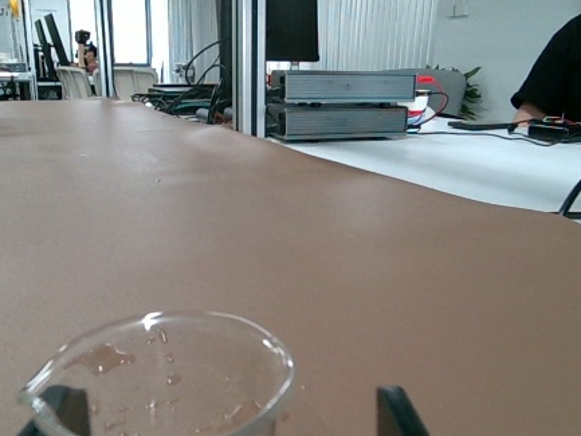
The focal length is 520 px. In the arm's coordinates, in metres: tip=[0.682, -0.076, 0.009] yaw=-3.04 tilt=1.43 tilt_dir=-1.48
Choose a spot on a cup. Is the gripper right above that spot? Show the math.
Cup: at (163, 412)
Where the gripper would land: (231, 427)
Offset right in the picture ≈ -0.021 m
Offset up in the picture ≈ -0.002 m
Picture right, in the arm's axes = (cos(yaw), sin(yaw)) = (cos(-3.04), sin(-3.04)) = (-0.995, -0.101)
Picture up, in the arm's axes = (-sin(yaw), cos(yaw)) = (0.101, -0.995)
Move = offset right * picture right + offset up * picture up = -0.021 * (-0.995, -0.101) + (-0.002) * (0.101, -0.995) = (0.021, 0.004) m
Target = tip + move = (0.682, -0.076) + (0.021, 0.004) = (0.703, -0.072) m
Length of the move = sqrt(0.021^2 + 0.004^2) = 0.021 m
Lined up (within 0.02 m)? 0.021 >= 0.02, so no
